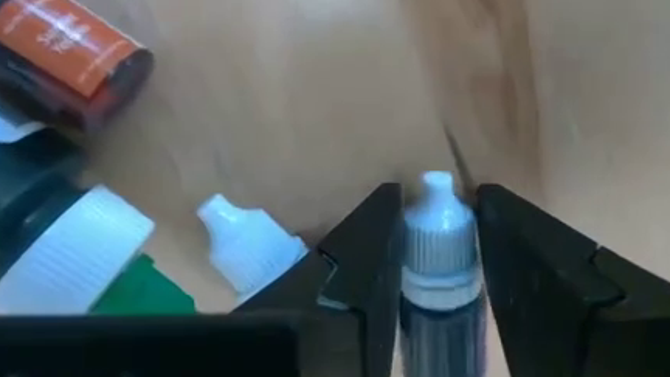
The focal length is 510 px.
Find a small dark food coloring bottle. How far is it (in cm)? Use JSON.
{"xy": [34, 39], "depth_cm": 8.3}
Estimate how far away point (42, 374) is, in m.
0.04
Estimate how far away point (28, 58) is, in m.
0.08
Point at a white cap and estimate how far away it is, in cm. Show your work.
Location: (55, 283)
Edges: (39, 237), (102, 293)
Span in the image = sqrt((102 - 39)^2 + (293 - 237)^2) = 84 px
True span: about 1.4 cm
Distance from the camera = focal length * true span / span in the image = 510 * 1.4 / 84 = 8.5 cm
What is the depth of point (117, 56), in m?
0.09
